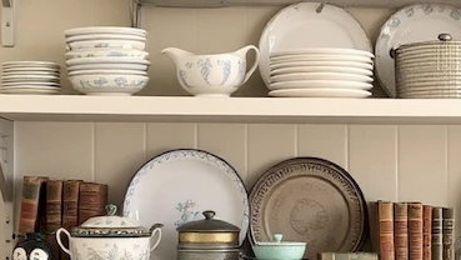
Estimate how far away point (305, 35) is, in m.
2.27
